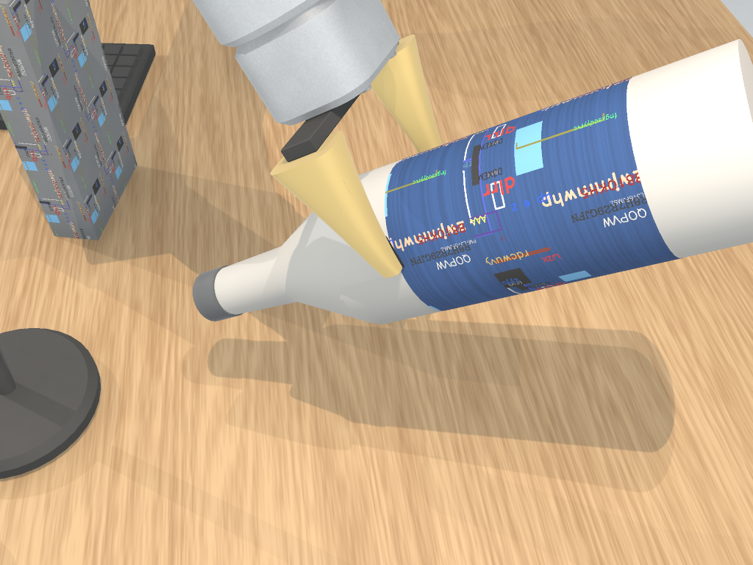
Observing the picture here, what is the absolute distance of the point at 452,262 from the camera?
329 mm

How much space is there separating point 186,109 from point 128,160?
100 mm

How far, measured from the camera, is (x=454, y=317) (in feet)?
1.848

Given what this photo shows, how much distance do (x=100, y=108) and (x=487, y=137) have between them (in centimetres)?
37.8

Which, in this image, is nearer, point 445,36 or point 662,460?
point 662,460

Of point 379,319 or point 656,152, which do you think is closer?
point 656,152

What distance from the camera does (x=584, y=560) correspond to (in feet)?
1.461

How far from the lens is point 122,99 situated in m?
0.713

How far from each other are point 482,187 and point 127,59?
21.70 inches

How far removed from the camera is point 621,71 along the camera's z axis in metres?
0.772

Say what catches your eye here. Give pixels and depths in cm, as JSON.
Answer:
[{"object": "bottle", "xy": [533, 202], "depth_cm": 30.3}]

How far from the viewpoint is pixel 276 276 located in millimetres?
405

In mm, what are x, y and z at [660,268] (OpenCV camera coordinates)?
(221, -11, 596)

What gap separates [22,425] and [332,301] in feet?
0.787

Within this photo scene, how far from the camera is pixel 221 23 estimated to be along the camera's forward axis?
299mm

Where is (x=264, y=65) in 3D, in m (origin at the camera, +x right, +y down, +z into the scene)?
(-0.045, -0.087, 0.306)

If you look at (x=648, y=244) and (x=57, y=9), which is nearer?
(x=648, y=244)

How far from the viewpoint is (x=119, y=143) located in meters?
0.632
